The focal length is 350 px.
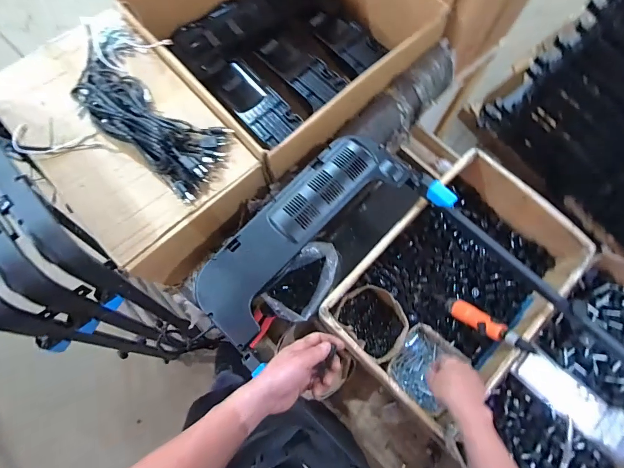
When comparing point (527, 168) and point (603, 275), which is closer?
point (603, 275)

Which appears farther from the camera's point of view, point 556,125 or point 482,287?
point 556,125

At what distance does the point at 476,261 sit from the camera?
84.8cm

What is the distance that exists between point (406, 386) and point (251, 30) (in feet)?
3.29

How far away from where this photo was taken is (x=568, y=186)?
1.51 m

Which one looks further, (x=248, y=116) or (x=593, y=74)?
(x=593, y=74)

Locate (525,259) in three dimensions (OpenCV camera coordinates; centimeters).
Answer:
(52.2, 6.1, 83.3)

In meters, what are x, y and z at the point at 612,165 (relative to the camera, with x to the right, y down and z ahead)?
(1.137, -0.259, 1.276)

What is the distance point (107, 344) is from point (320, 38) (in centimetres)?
103.4

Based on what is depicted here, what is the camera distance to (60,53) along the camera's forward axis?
802mm

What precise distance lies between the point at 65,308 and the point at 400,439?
2.537 feet

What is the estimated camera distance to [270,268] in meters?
0.67

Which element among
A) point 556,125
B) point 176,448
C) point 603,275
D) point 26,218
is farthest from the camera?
point 556,125

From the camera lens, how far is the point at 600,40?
115.1 cm

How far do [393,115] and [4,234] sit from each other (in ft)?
2.50

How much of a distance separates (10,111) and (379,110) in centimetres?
79.9

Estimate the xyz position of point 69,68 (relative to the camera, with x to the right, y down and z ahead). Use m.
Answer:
(-0.543, -0.373, 0.813)

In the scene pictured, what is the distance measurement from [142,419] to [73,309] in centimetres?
99.5

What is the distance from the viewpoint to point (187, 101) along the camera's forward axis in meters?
0.80

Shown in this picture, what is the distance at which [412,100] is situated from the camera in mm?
827

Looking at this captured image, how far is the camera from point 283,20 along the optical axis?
3.258 feet

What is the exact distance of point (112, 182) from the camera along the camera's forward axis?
73.1 centimetres

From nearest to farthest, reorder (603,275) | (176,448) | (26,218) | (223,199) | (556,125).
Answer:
1. (176,448)
2. (26,218)
3. (603,275)
4. (223,199)
5. (556,125)
